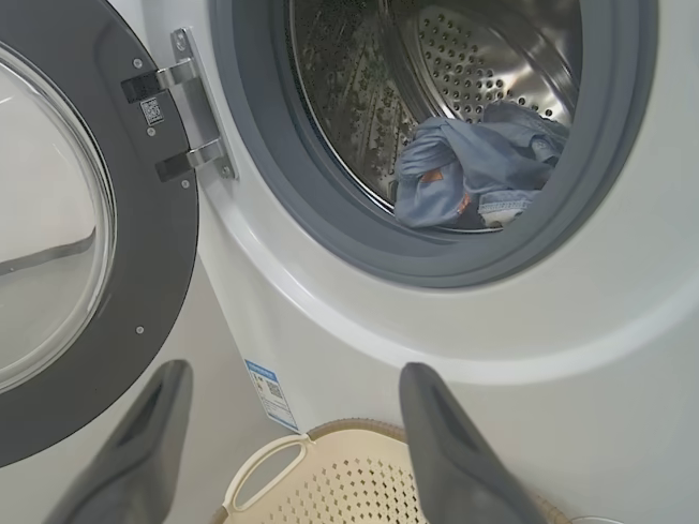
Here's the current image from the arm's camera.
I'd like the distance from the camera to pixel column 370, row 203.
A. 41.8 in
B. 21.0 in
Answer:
B
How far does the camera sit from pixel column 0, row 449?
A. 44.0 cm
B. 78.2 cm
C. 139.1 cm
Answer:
A
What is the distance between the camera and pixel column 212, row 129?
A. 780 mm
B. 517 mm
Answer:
B
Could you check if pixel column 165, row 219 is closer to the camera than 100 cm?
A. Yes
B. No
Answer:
A
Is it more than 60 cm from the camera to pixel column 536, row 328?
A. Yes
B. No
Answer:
B
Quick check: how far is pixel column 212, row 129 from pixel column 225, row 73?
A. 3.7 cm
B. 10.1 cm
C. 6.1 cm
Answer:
C
